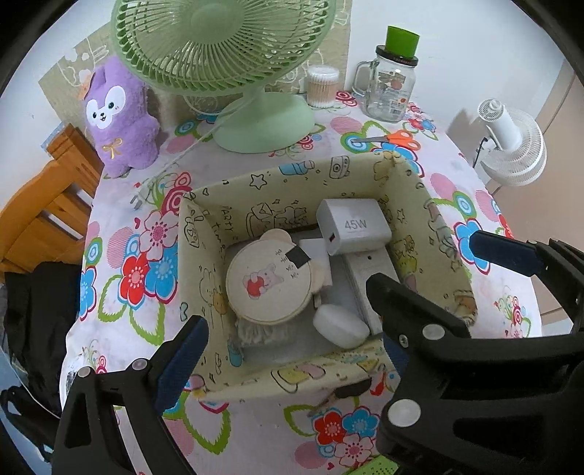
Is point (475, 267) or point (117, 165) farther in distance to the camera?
point (117, 165)

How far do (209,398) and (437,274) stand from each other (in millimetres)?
183

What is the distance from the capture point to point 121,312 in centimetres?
21.8

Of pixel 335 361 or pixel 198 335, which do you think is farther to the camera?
pixel 335 361

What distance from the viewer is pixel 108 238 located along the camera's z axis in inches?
10.22

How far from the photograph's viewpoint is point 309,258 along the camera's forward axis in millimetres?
183

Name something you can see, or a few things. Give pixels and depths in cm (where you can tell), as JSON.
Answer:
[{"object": "green desk fan", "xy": [255, 109], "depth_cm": 29.2}, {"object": "purple plush", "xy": [116, 117]}, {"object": "round bear-shaped case", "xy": [270, 281], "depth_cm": 18.0}, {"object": "yellow cartoon-print fabric box", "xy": [292, 179], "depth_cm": 16.9}, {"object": "white oval case", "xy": [341, 326], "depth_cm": 16.1}]

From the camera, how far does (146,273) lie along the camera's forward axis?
0.782 ft

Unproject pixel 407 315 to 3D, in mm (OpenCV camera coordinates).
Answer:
(39, 21, 68)

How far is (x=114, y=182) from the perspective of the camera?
0.305 m

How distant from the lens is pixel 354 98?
36.9cm

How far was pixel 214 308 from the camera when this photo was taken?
0.520ft

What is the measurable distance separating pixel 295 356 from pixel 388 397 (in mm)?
110

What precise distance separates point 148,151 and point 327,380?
408 mm

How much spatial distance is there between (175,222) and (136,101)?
220mm

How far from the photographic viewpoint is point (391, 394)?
18.2 centimetres

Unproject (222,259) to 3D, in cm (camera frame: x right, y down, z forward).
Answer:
(-7.0, 0.4, 21.0)

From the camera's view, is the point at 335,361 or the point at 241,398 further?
the point at 335,361
